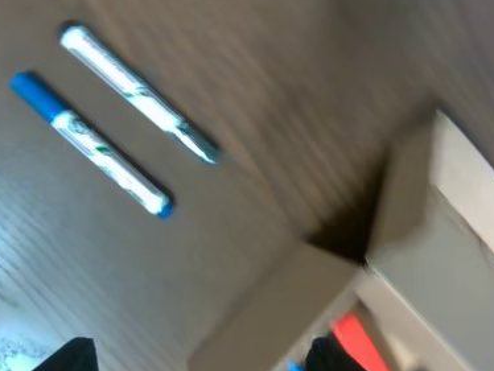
(1) As seen in this image, should the gripper go down or up to line up with the white marker near (78, 40)?
Solution: Up
(2) Determine whether the gripper fingers lie to the left or right of the blue marker near (31, 89) in image coordinates.
Solution: Right
(3) Does the hand show up to the right of the white marker near (78, 40) in the frame?
Solution: Yes
